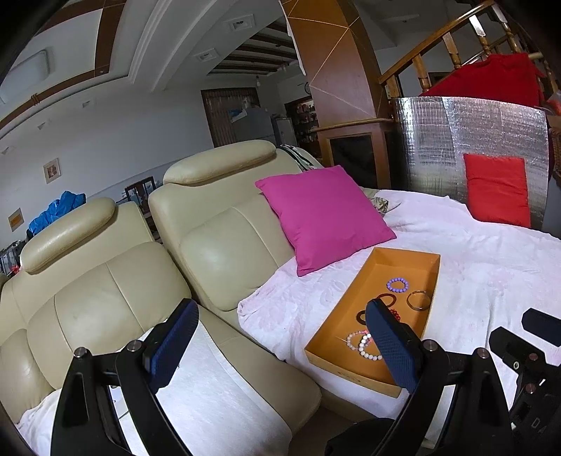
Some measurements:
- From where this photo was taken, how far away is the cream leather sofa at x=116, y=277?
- 54.0 centimetres
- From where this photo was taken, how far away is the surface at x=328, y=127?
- 110.2 centimetres
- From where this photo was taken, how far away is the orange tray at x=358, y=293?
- 51.3 centimetres
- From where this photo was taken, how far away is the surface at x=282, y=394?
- 34.8 centimetres
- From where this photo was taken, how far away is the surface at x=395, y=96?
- 94.2 centimetres
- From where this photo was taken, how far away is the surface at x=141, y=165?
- 321.3 centimetres
